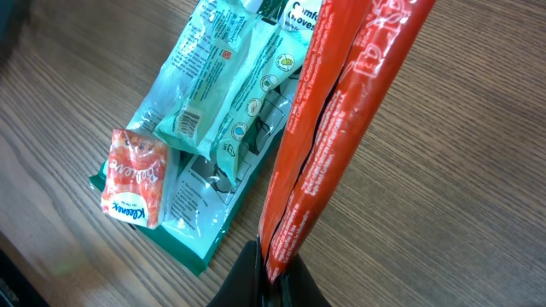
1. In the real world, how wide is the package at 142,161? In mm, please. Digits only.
53
